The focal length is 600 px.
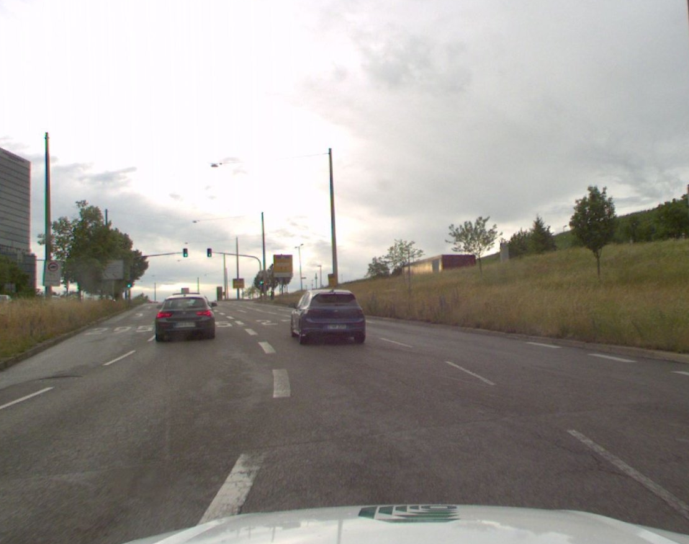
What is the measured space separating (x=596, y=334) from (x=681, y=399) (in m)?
7.76

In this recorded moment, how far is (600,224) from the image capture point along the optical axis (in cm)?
3135

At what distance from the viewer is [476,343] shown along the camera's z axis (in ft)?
50.8

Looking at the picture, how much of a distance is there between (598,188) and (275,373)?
27.3 m

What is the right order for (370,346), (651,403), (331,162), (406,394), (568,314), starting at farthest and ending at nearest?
(331,162), (568,314), (370,346), (406,394), (651,403)

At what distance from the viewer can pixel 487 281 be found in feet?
142

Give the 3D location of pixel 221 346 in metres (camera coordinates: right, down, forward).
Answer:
(-3.16, 1.95, 16.31)

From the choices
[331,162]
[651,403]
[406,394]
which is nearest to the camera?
[651,403]

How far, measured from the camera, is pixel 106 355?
15600mm

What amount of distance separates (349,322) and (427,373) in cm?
549

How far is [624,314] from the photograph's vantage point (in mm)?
15798

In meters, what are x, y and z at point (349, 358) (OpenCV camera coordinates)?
(0.16, 1.74, 12.25)

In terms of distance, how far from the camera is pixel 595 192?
31882 millimetres

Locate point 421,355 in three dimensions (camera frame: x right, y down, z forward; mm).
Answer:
(1698, 1758, 12813)

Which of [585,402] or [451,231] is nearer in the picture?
[585,402]

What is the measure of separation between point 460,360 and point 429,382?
278 cm

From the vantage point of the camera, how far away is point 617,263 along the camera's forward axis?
37.4 meters

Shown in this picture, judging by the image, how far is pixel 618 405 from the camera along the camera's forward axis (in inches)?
273

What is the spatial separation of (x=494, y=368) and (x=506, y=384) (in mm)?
1880

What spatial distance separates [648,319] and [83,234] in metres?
43.1

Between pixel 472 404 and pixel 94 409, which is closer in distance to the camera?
pixel 472 404

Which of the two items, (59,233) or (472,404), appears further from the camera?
(59,233)

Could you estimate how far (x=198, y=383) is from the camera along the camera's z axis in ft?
33.1
